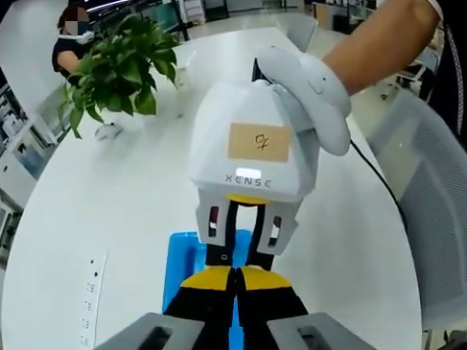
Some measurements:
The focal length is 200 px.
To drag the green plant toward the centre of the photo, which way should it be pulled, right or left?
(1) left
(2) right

(2) right

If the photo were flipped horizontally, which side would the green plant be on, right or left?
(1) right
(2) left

(1) right

